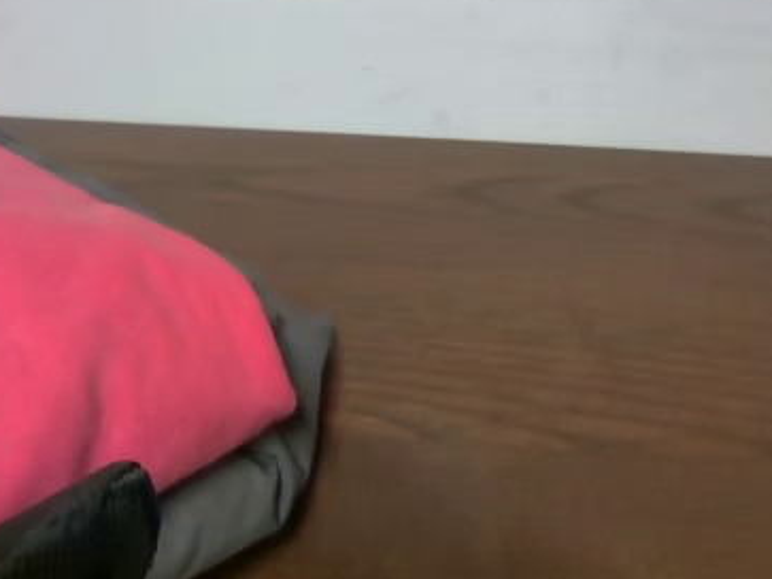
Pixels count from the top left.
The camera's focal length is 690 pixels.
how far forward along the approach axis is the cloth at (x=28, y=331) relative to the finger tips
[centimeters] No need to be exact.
Roughly 9 cm
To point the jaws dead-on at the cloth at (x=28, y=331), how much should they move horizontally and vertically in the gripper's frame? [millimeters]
127 mm left; 32 mm down
